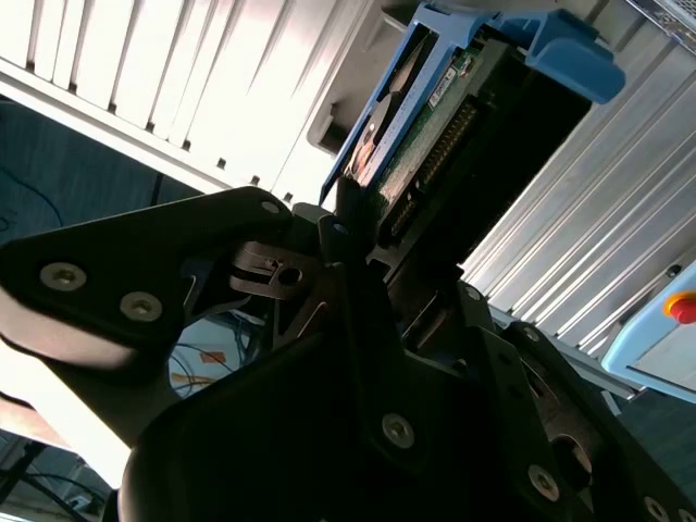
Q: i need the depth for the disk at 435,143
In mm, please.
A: 116 millimeters.
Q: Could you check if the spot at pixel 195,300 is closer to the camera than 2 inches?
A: No.
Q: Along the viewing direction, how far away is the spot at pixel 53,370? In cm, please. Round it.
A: 7 centimeters.
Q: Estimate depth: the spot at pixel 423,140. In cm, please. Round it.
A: 13 centimeters.
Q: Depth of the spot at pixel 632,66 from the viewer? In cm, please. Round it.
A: 40 centimeters.
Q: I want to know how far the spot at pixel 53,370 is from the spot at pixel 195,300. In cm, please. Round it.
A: 3 centimeters.
